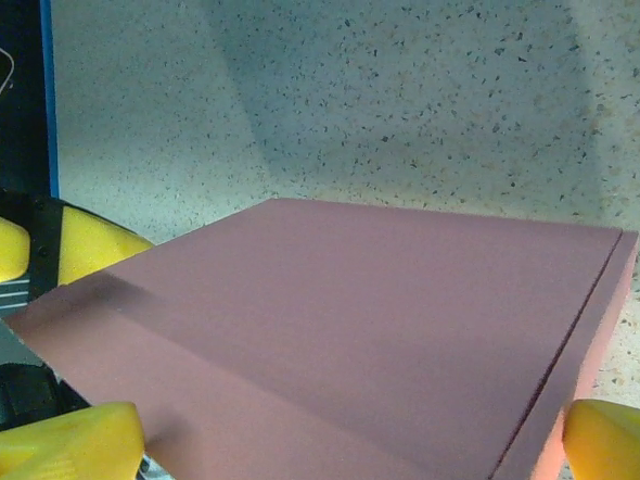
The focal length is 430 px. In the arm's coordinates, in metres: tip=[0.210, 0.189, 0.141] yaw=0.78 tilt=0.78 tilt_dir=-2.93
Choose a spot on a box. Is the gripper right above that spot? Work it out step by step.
Box: pixel (355, 326)
Where the gripper would land: (399, 397)
Gap right in the picture ≈ -0.028 m
Gap up in the picture ≈ 0.011 m
Picture right, in the arm's axes = (cos(yaw), sin(yaw)) = (cos(0.78), sin(0.78)) = (0.711, 0.703)
Picture up, in the arm's axes = (-sin(yaw), cos(yaw)) = (-0.703, 0.711)
Move = gap right * picture right + gap up * picture up = -0.028 * (0.711, 0.703) + 0.011 * (-0.703, 0.711) = (-0.028, -0.012) m
Target = tip + move = (0.210, 0.189) + (-0.028, -0.012) = (0.182, 0.177) m
Distance to move = sqrt((-0.028)^2 + (-0.012)^2) = 0.030 m
Lined up (within 0.02 m)? 0.030 >= 0.02, so no
